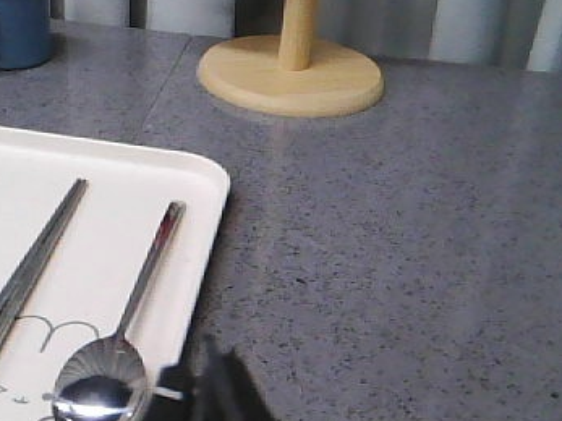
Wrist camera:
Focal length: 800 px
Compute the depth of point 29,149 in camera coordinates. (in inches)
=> 19.5 inches
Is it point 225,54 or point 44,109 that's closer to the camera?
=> point 44,109
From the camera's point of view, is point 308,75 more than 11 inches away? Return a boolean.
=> true
